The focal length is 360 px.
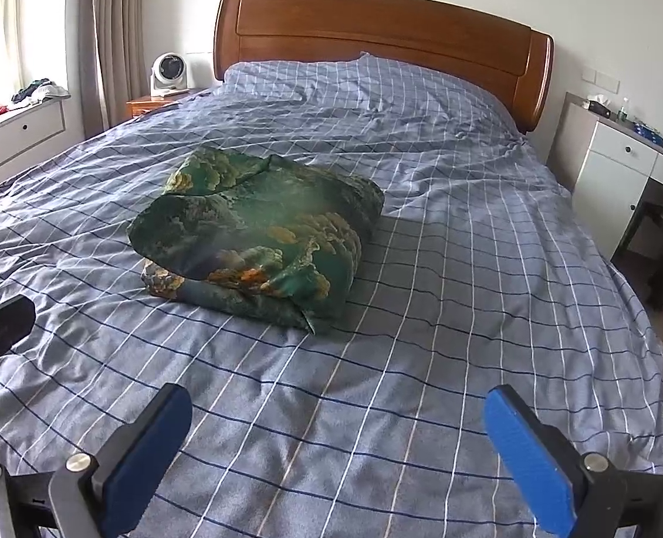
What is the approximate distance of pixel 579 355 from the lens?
428mm

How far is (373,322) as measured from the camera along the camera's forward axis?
16.98 inches

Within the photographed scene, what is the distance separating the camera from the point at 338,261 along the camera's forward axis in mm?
428

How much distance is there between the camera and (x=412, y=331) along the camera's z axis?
0.422m

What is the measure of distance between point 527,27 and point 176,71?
82.40 inches

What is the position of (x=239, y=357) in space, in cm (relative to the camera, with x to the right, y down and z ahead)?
(-10.0, 9.6, 37.5)

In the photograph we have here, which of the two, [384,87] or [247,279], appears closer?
[247,279]

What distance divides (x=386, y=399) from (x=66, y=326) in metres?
0.407

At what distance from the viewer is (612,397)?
1.170ft

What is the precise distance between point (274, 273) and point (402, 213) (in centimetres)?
39.1

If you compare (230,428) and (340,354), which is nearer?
(230,428)

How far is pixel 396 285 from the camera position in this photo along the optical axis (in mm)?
497

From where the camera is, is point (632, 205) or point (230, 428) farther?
point (632, 205)

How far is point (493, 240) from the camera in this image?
653 mm

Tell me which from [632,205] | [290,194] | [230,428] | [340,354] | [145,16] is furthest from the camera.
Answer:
[145,16]

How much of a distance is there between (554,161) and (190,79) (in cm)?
236.6

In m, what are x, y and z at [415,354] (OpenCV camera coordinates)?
(0.094, 0.096, 0.391)

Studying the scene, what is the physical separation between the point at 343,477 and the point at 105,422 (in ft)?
0.794

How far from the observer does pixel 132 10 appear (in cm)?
170.4

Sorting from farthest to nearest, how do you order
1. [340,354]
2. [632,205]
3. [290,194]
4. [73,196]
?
[632,205], [73,196], [290,194], [340,354]

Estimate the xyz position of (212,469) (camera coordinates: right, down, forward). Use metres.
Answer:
(-0.104, 0.172, 0.266)

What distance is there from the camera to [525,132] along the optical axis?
1.706 meters

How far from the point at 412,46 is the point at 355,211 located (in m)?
1.560
